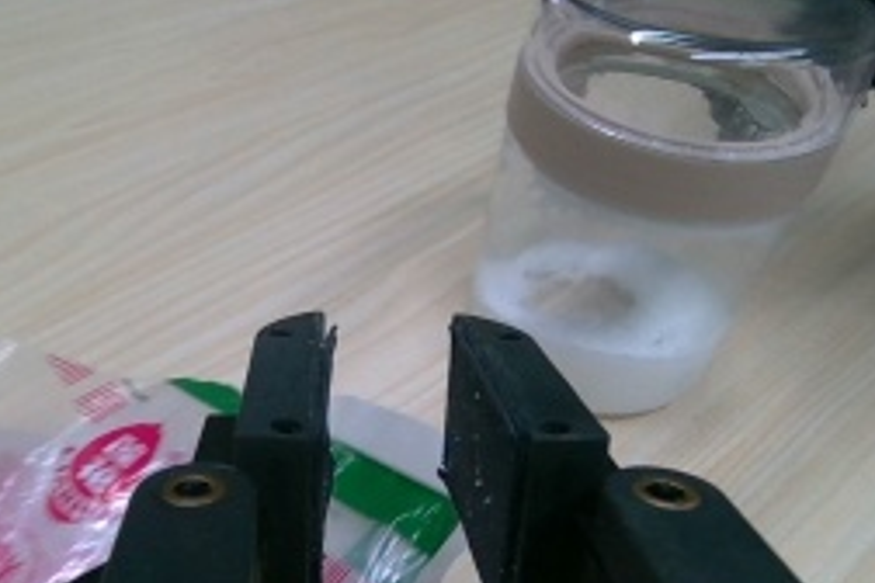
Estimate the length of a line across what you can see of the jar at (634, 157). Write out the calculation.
Actual size ≈ 7.6 cm
Edges: (507, 94), (783, 232)
Size in the image = √((783 - 507)² + (232 - 94)²) = 309 px
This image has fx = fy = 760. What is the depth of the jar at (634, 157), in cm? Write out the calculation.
Distance = focal length × actual size / size in the image = 760 × 7.6 / 309 = 18.7 cm
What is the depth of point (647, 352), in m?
0.213
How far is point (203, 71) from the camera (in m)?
0.370
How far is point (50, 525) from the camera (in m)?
0.162
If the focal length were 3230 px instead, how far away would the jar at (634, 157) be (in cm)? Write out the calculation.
Distance = focal length × actual size / size in the image = 3230 × 7.6 / 309 = 79.4 cm
